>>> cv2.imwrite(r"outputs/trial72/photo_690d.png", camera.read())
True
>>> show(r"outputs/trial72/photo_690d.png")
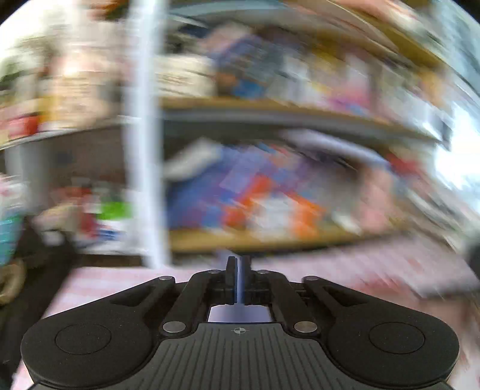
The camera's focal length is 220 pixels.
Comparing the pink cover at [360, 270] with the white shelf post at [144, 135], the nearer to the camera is the white shelf post.
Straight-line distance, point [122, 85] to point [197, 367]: 0.493 m.
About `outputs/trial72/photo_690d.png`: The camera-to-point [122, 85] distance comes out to 0.366 m.
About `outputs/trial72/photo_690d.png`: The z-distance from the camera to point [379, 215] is 0.504 m.
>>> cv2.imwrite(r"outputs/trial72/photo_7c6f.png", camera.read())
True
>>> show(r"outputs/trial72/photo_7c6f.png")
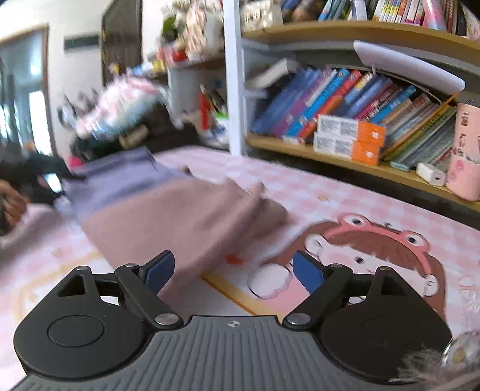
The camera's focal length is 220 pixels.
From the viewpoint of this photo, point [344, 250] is 0.224 m away.
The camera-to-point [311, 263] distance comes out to 0.108 m.
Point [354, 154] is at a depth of 0.393 m.
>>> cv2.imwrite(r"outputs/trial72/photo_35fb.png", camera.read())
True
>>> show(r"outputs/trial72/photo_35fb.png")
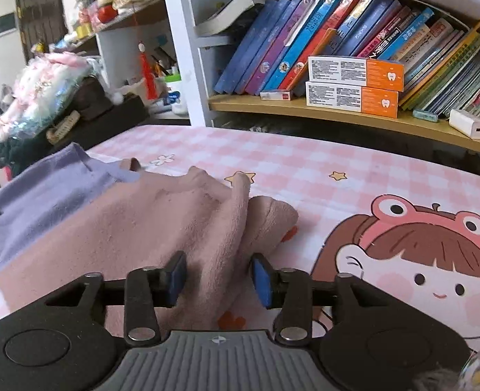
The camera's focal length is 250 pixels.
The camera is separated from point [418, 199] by 0.215 m.
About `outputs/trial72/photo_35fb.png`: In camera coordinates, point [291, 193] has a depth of 0.251 m.
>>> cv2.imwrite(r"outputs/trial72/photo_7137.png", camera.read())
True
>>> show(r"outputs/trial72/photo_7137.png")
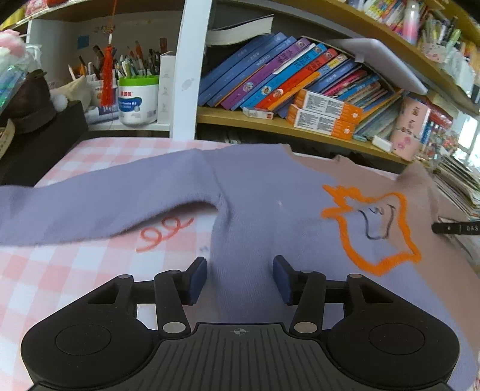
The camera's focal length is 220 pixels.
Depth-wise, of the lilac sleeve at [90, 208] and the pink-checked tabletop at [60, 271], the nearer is the pink-checked tabletop.
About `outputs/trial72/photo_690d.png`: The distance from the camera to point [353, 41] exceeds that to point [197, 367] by 0.371 m.
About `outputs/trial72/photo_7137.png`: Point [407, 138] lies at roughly 0.432 m from the camera.
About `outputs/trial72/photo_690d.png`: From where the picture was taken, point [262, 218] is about 0.469 m away.
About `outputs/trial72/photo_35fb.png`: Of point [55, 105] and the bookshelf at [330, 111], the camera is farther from point [55, 105].
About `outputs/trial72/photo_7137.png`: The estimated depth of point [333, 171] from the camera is 0.325 m.
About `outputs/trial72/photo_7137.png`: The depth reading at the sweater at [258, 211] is 0.211 m.
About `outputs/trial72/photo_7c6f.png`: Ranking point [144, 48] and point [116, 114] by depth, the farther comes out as point [144, 48].
